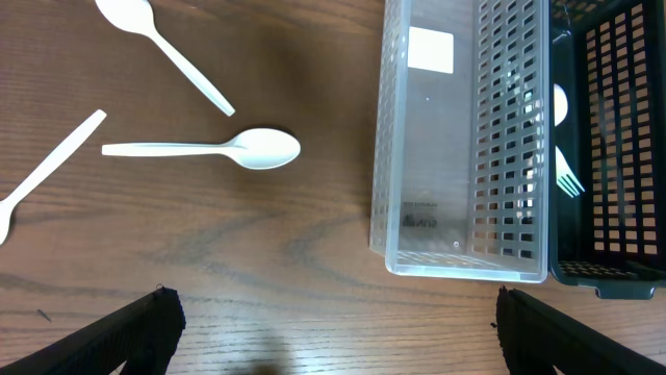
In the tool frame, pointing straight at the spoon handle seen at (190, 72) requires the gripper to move up.
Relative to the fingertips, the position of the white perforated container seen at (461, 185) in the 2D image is higher.
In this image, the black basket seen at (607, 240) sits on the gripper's right.
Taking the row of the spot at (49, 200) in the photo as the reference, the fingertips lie below it.
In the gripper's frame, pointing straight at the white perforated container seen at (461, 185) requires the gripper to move down.
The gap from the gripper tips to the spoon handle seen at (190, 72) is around 28.3 cm.
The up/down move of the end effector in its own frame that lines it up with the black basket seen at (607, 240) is 12.2 cm down.
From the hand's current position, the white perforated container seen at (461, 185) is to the right.
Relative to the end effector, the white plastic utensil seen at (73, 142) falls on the left.
